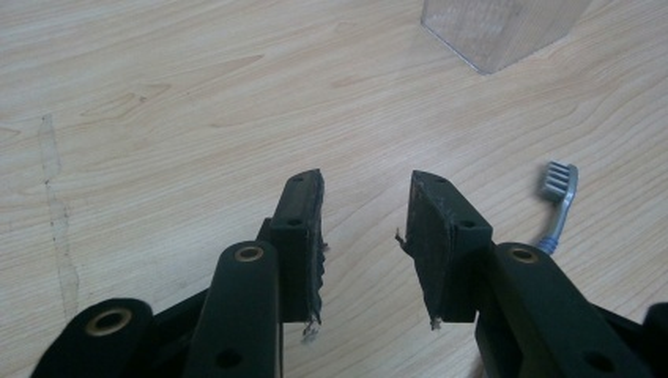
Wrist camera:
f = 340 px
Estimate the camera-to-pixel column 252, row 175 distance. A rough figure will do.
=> 8 in
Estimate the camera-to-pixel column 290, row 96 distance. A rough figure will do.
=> 10 in
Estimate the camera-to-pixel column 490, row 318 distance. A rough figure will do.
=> 3 in
